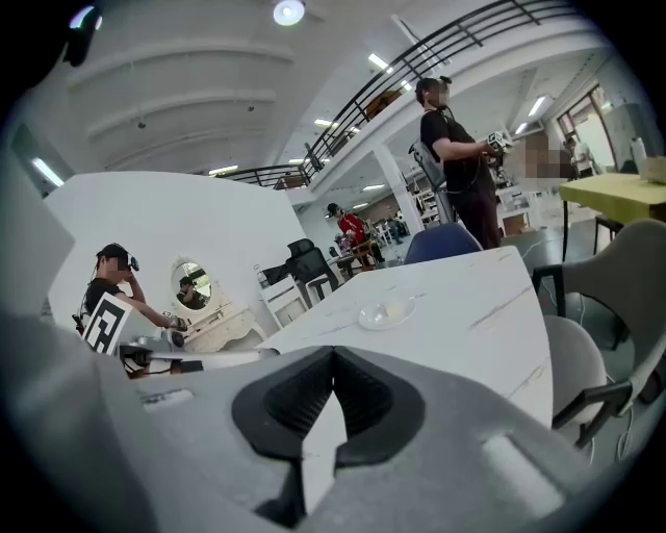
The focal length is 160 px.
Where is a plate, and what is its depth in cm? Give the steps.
Position in the image: (385, 309)
Opposite edges: (359, 324), (415, 301)
Span in the image = sqrt((415 - 359)^2 + (324 - 301)^2) = 61 px
Actual span ≈ 15.2 cm
Depth = focal length * actual span / span in the image = 160 * 15.2 / 61 = 39.9 cm
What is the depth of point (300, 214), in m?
4.812
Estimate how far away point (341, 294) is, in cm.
66.3
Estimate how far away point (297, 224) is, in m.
2.314
